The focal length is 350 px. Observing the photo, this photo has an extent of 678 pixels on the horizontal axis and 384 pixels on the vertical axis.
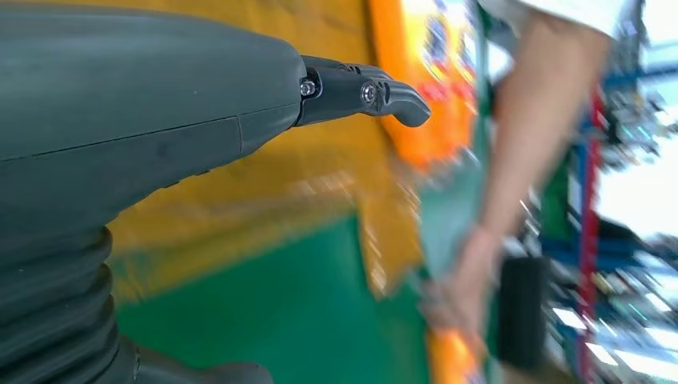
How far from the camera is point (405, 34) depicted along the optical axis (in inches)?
12.66

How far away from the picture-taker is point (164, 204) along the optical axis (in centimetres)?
20.1

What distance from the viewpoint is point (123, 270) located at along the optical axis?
0.183 m

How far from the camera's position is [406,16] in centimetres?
31.9
